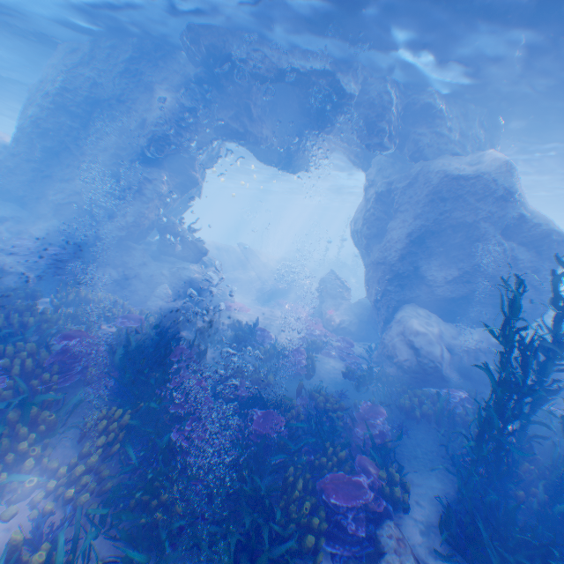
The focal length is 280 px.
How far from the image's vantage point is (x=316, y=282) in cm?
3134

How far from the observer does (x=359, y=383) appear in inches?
449

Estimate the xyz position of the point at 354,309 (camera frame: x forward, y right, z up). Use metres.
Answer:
(17.81, 4.59, -1.75)

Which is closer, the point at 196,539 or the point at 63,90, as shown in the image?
the point at 196,539

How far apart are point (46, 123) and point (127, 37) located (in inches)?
225

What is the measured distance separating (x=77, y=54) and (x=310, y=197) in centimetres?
4360

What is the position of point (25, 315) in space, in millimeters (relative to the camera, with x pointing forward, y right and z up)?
(8188, -7458, -985)

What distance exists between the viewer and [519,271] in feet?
36.1

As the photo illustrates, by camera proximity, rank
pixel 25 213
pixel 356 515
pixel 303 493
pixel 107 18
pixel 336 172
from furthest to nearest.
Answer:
pixel 336 172 > pixel 25 213 > pixel 107 18 > pixel 303 493 > pixel 356 515

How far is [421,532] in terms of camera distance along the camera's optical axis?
6.16m

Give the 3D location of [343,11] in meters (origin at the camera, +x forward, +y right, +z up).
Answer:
(8.89, 1.93, 8.54)

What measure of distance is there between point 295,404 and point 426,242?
9261 mm

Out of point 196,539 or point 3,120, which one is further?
point 3,120

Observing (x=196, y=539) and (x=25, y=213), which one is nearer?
(x=196, y=539)

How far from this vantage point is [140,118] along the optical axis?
13.2 meters

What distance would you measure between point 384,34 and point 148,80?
10100 mm

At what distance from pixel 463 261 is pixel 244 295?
58.3 feet

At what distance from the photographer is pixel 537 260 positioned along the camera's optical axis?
1096 cm

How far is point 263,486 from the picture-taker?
5504 millimetres

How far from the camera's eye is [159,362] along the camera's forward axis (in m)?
7.79

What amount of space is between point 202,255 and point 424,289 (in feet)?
37.4

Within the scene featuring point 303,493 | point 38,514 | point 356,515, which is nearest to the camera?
point 38,514

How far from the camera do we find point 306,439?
7348mm
